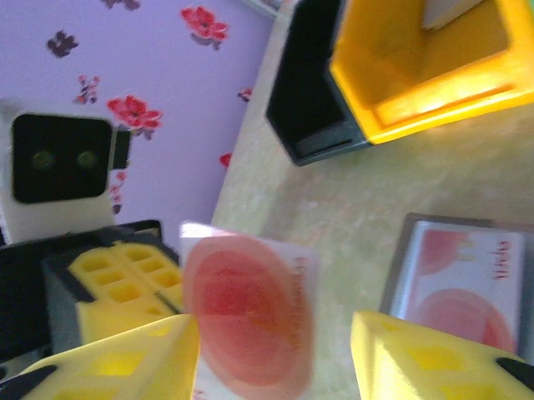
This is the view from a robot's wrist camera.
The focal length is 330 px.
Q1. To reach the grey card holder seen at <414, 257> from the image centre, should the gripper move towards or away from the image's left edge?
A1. away from

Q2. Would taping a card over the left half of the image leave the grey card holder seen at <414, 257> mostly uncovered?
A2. yes

